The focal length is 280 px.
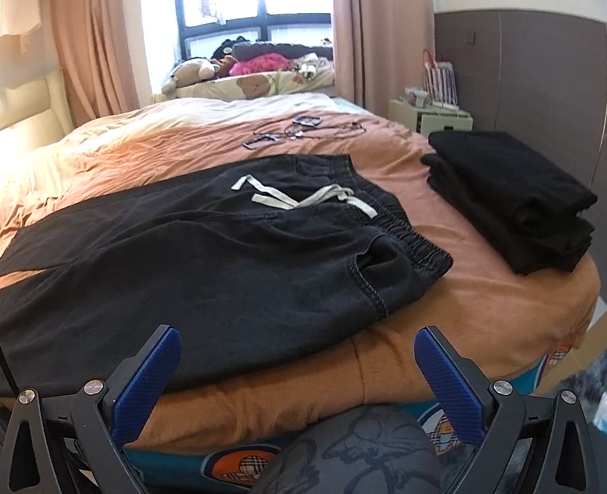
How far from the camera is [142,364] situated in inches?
3.09

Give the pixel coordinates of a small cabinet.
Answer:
(432, 116)

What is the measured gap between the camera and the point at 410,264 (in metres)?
0.284

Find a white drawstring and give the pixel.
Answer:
[313, 198]

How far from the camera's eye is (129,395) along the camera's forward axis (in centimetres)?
6.5

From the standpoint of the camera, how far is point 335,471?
15.9 centimetres

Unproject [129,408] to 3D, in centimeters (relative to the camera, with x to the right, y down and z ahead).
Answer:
(-5.1, 4.8, 6.3)

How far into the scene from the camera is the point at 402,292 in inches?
9.80

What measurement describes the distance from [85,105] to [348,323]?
1.771 metres

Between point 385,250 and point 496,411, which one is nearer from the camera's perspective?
point 496,411

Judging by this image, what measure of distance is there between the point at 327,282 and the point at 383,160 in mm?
377

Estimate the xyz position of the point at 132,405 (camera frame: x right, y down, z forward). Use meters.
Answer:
(-0.051, 0.048, 0.066)

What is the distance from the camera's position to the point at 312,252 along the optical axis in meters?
0.318

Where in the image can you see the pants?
[187, 259]

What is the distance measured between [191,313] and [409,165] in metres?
0.491

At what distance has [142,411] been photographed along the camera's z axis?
2.77 inches

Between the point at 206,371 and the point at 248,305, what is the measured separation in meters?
0.078

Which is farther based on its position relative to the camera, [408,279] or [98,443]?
[408,279]

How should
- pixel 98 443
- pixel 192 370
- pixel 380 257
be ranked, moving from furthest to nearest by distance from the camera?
pixel 380 257, pixel 192 370, pixel 98 443

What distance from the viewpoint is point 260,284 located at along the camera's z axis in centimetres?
28.7
